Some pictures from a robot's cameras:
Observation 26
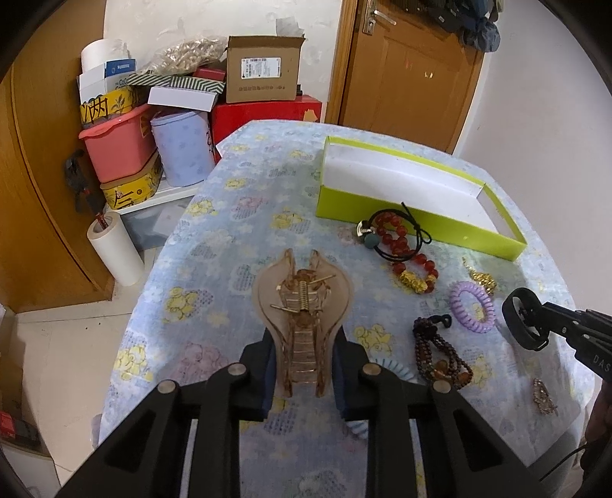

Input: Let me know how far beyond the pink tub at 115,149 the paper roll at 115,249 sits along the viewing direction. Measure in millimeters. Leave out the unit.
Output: 97
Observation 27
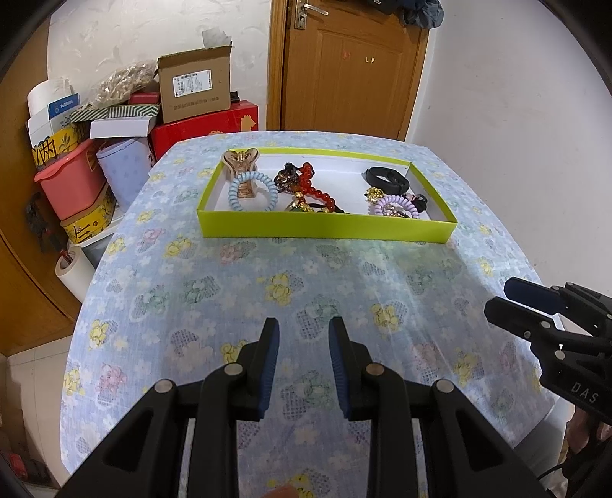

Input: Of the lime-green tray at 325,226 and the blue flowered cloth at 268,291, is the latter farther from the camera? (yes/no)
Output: No.
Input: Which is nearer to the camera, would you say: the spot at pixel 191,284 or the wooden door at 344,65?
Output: spot at pixel 191,284
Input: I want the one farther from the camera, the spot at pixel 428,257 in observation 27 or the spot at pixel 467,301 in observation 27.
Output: spot at pixel 428,257 in observation 27
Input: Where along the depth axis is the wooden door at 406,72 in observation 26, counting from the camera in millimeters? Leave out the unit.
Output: 745
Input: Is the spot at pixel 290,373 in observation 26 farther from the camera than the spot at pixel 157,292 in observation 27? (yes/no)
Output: No.
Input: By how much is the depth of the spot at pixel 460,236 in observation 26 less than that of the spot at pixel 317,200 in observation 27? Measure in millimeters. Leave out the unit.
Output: 61
